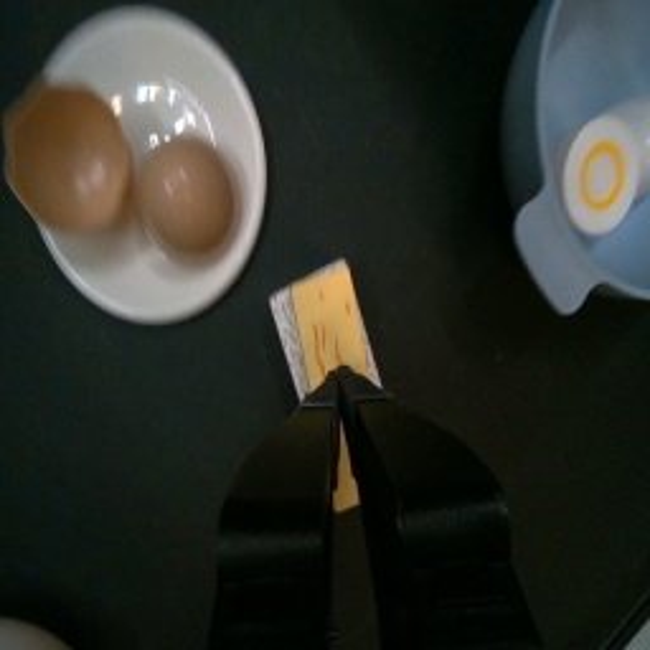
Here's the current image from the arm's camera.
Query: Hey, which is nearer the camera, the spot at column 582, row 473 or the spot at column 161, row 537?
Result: the spot at column 161, row 537
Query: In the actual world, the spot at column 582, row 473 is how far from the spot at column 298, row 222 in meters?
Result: ~0.200 m
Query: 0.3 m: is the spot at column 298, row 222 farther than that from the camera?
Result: no
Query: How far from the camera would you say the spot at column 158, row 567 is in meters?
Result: ~0.199 m
